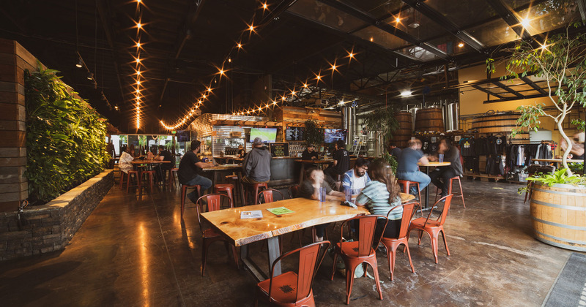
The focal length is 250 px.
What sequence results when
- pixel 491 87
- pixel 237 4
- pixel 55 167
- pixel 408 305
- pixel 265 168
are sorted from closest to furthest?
pixel 408 305, pixel 55 167, pixel 265 168, pixel 237 4, pixel 491 87

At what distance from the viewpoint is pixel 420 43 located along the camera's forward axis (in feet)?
21.7

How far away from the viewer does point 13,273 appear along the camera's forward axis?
9.95 ft

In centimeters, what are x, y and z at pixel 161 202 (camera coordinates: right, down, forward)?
(-364, 137, 681)

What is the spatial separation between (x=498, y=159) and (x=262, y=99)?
10.2 m

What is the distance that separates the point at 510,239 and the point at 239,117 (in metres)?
9.60

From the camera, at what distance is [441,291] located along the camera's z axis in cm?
261

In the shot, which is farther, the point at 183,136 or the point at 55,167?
the point at 183,136

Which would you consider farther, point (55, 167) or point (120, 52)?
point (120, 52)

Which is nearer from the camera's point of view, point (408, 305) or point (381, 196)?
point (408, 305)

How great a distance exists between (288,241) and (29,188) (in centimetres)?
396

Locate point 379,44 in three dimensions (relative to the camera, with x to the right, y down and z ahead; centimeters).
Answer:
(245, -309, 694)

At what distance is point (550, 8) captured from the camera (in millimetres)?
4953

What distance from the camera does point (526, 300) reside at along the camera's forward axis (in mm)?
2459

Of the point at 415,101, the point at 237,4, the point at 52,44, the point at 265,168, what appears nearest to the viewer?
the point at 265,168

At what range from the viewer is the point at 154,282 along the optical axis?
110 inches

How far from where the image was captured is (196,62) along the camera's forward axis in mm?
9750

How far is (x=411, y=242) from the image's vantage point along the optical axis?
3943 millimetres

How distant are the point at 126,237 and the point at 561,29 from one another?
10127mm

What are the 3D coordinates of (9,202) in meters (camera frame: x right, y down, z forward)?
(-3.92, 0.68, 3.41)

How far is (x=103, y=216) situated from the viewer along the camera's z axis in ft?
17.9

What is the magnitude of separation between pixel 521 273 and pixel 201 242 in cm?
436

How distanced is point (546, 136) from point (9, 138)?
16760 mm
